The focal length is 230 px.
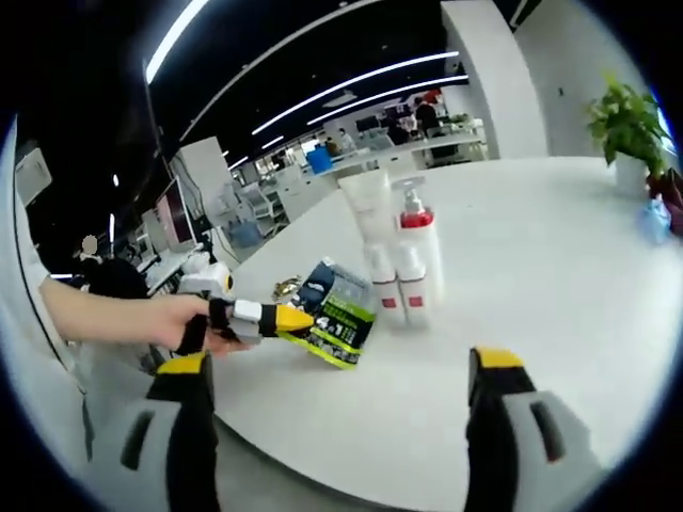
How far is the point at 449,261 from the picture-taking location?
34.2 cm

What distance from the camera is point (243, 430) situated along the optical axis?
0.617 ft

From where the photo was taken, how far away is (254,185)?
3371mm

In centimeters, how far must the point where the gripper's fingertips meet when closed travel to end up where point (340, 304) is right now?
16.1

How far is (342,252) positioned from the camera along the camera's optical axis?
522mm

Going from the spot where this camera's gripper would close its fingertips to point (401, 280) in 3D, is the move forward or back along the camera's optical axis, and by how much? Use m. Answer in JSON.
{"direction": "forward", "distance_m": 0.093}

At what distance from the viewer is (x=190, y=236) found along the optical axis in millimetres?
606

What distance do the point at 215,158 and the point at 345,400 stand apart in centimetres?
520.0

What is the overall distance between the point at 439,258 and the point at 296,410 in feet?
0.81

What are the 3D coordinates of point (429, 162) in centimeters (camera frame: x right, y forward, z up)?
(132.6, 291.4, 135.6)

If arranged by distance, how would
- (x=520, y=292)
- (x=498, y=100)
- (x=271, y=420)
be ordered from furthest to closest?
(x=498, y=100), (x=520, y=292), (x=271, y=420)

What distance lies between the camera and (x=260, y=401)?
0.23 meters

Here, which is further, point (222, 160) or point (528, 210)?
point (222, 160)

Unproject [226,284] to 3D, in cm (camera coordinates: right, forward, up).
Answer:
(-15.5, 27.7, -4.1)

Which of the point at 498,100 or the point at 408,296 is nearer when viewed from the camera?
the point at 408,296

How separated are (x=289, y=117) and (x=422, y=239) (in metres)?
5.78

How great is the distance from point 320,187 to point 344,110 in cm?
342.3

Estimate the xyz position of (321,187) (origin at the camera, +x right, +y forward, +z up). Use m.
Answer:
(-0.231, 2.783, 0.866)

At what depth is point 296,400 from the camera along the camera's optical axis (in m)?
0.22

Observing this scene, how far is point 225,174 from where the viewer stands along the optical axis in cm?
421.5

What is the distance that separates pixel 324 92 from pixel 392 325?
5.16 metres

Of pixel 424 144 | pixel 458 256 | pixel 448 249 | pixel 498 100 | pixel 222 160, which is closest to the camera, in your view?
pixel 458 256

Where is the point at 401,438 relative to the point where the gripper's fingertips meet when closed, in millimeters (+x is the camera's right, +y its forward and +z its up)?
(44, 15, -110)

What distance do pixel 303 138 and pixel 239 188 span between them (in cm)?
236.1

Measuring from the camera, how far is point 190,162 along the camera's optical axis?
3.53 metres

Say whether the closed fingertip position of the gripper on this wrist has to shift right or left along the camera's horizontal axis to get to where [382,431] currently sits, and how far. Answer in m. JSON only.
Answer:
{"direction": "right", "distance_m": 0.029}

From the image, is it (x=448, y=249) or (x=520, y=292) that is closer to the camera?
(x=520, y=292)
